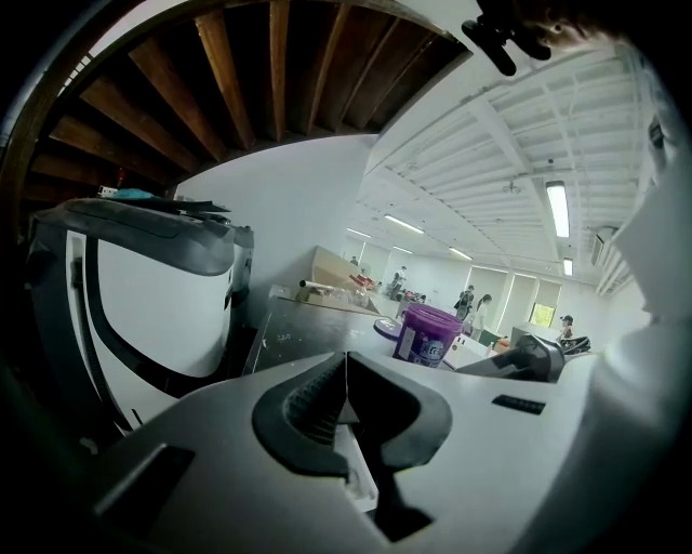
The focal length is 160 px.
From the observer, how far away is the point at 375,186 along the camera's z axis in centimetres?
293.6

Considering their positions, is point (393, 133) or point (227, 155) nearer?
point (227, 155)

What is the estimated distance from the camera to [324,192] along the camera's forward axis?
148.8 cm

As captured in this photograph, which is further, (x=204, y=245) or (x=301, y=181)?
(x=301, y=181)

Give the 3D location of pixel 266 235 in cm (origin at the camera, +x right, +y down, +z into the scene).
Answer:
(-70.8, -33.1, 138.2)

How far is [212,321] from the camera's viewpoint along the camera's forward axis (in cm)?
34.9

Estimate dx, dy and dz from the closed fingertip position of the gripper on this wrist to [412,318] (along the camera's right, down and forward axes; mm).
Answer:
(165, 66, 279)

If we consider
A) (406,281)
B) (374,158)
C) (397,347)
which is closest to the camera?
(397,347)

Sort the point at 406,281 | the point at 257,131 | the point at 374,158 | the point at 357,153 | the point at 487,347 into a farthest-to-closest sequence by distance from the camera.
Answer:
the point at 406,281 → the point at 487,347 → the point at 374,158 → the point at 357,153 → the point at 257,131

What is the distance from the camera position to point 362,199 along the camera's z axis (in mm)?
3784

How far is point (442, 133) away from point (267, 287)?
93.55 inches

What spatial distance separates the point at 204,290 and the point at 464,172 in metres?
2.703

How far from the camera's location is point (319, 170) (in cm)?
141.4

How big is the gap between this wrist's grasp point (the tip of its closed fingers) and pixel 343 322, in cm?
50.7

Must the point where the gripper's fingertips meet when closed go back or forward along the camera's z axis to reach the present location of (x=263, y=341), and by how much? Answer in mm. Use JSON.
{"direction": "forward", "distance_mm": 224}

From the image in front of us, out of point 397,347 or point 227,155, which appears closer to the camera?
point 397,347

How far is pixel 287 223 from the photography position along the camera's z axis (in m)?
1.427

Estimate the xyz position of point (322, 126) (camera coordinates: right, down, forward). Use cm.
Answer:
(-20.8, -139.3, 124.5)

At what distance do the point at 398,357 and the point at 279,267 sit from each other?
1.352 meters

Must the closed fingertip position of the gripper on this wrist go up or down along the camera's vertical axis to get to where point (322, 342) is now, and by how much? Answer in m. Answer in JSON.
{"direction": "down", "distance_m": 0.137}

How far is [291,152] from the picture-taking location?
1274mm

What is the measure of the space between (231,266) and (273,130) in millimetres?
1233

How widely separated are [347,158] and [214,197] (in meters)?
1.329

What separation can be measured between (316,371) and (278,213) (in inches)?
60.63

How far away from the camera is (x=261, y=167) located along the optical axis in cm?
121.9

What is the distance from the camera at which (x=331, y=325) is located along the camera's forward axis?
0.544 m

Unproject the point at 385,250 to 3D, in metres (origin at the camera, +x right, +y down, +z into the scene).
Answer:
(1.447, -0.755, 5.640)
